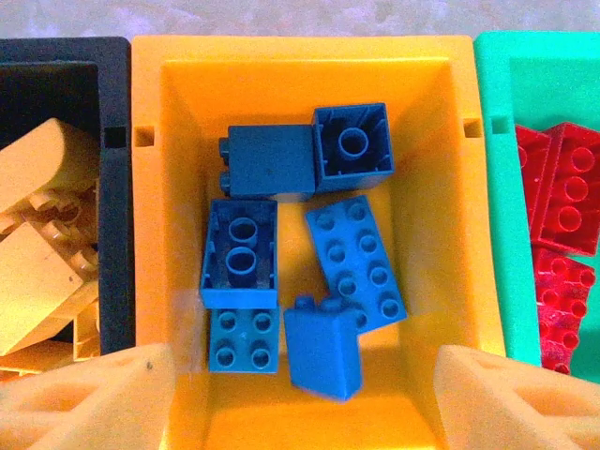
Could you check whether the gripper is right or left of the orange bin located at 199,86 in this image?
right
Which vertical direction, in this photo, should the gripper move to put distance between itself and the orange bin located at 199,86?
down
The orange bin located at 199,86 stays put; if you carried the blue lego located at 352,257 there, would you move it right or left across the image?
left
Which direction, right or left, gets the blue lego located at 352,257 over to the blue brick located at 238,280?
left
Which vertical direction in the frame gets the blue lego located at 352,257 over to the orange bin located at 199,86?
up
